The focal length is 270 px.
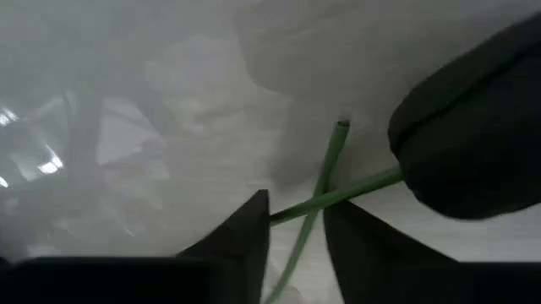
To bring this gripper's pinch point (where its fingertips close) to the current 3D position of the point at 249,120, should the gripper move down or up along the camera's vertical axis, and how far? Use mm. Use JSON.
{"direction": "up", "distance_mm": 31}

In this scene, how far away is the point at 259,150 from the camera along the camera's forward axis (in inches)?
4.37

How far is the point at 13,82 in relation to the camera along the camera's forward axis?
139 mm

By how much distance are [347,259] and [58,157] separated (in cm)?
17.8

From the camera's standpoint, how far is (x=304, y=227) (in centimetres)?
12.9

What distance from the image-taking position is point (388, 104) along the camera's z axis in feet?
0.273

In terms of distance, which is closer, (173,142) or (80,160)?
(173,142)

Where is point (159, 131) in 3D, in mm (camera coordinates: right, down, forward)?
(-51, -10, 124)

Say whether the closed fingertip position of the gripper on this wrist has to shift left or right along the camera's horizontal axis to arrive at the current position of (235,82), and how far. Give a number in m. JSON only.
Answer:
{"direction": "left", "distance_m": 0.024}

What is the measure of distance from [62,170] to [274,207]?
0.145 metres

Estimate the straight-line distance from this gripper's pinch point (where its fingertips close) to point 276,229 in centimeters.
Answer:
3.5

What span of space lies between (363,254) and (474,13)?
6.4 centimetres

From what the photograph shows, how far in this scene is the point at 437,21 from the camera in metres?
0.068

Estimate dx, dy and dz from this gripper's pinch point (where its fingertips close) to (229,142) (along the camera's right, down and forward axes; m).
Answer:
(-0.028, -0.023, 0.004)

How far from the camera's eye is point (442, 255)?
0.198 ft

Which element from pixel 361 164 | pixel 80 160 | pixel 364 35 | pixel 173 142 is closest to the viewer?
pixel 364 35

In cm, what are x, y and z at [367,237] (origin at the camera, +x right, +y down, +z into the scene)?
(2.3, 2.1, 6.8)

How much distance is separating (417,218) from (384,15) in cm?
7.4

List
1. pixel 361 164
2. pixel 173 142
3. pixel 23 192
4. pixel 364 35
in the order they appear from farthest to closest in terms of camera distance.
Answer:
pixel 23 192 > pixel 173 142 > pixel 361 164 > pixel 364 35

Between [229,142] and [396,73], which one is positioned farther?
[229,142]

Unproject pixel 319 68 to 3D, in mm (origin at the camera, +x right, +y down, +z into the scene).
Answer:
(14, -26, 84)

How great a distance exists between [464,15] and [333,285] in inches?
5.31

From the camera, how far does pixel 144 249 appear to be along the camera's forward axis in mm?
203

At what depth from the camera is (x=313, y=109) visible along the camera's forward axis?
93mm

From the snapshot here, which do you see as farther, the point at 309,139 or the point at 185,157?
the point at 185,157

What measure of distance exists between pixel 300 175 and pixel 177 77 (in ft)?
0.199

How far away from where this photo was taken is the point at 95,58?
11.2cm
